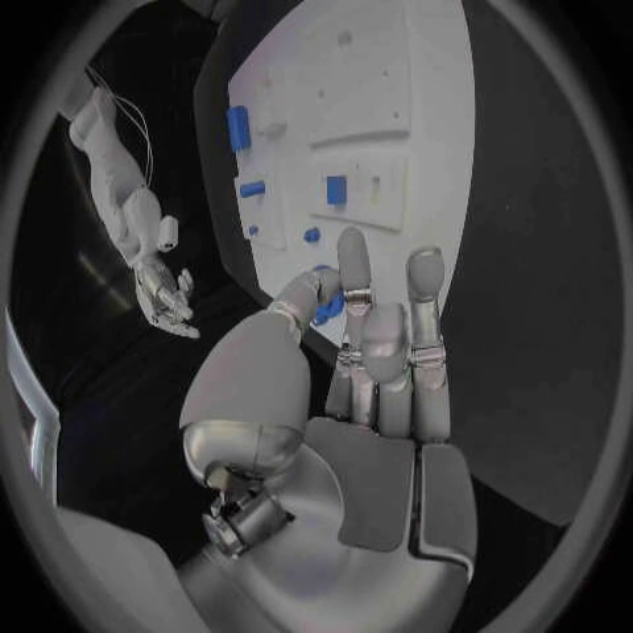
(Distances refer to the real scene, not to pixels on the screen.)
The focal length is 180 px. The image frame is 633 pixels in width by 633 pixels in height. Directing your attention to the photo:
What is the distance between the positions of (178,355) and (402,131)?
1.098m

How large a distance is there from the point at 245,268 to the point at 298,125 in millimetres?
358

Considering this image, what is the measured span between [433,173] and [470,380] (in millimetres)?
166

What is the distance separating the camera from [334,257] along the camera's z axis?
21.1cm

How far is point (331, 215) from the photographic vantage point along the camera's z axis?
0.592 feet

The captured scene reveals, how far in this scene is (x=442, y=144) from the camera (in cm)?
8.9

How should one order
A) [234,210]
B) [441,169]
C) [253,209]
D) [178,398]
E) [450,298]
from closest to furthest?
[441,169] → [450,298] → [253,209] → [234,210] → [178,398]

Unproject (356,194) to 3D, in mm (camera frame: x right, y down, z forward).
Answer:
(35, -91, 150)

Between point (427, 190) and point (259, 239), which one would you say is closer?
point (427, 190)

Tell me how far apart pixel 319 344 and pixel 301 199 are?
206 mm

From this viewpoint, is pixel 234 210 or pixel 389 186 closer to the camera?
pixel 389 186

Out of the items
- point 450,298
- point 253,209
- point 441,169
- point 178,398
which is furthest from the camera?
point 178,398

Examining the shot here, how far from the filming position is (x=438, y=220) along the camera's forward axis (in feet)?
0.385

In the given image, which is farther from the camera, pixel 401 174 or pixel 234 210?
pixel 234 210

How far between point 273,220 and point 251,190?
51 millimetres

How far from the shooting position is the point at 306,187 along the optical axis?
0.195 metres

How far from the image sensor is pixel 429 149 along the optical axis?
0.098 m

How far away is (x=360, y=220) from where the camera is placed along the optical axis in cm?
15.9

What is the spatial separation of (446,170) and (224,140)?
44.2 centimetres

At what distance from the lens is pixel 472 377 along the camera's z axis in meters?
0.142

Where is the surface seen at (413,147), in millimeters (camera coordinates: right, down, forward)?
(75, -108, 105)

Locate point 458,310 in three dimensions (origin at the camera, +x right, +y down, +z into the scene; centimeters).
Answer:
(12.8, -0.5, 13.5)

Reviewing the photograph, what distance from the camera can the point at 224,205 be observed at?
0.419 metres
